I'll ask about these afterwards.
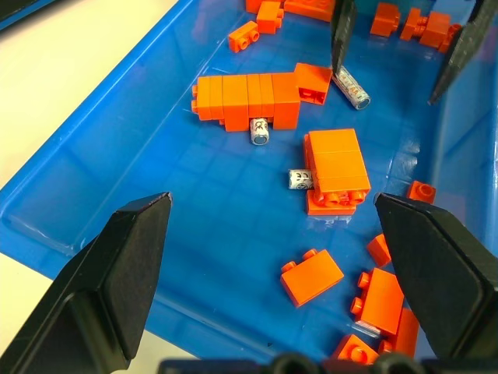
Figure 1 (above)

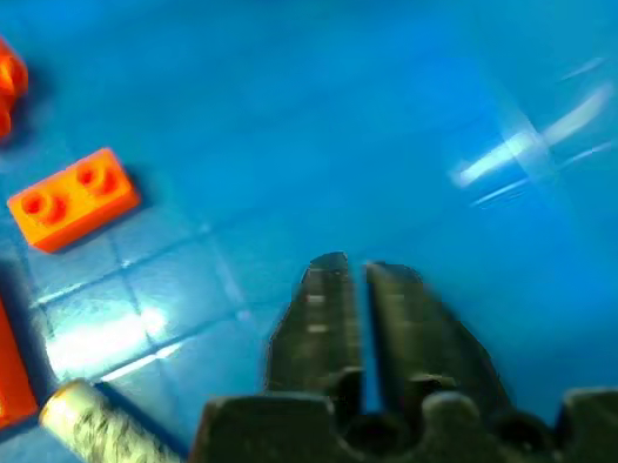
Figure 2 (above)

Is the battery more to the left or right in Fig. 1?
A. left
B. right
B. right
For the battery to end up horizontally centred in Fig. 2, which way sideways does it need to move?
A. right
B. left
A. right
